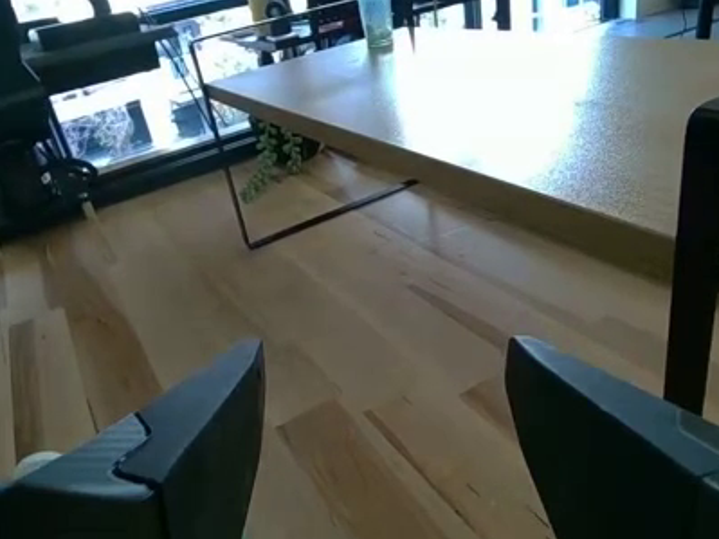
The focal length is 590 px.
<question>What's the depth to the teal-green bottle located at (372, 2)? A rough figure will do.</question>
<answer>Approximately 45 centimeters.</answer>
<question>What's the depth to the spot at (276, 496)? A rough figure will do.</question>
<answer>Approximately 28 centimeters.</answer>
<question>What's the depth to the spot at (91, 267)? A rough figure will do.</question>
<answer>Approximately 54 centimeters.</answer>
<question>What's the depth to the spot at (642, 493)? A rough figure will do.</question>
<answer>Approximately 7 centimeters.</answer>
